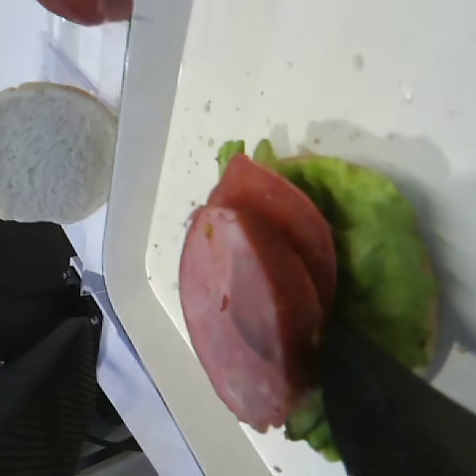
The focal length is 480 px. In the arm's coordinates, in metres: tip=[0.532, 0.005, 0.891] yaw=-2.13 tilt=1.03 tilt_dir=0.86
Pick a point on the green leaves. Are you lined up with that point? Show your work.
Green leaves: at (375, 258)
Spot straight below the gripper: (259, 341)
Offset right in the picture ≈ 0.013 m
Offset up in the picture ≈ 0.023 m
Picture right, in the arm's axes = (cos(yaw), sin(yaw)) = (cos(-2.13), sin(-2.13)) = (-0.531, -0.848)
Picture up, in the arm's axes = (-sin(yaw), cos(yaw)) = (0.848, -0.531)
Move = offset right * picture right + offset up * picture up = 0.013 * (-0.531, -0.848) + 0.023 * (0.848, -0.531) = (0.013, -0.023) m
Goal = tip + move = (0.532, 0.005) + (0.013, -0.023) = (0.545, -0.018) m
Length of the move = sqrt(0.013^2 + (-0.023)^2) = 0.026 m
Lined up (within 0.02 m)? 0.026 >= 0.02, so no
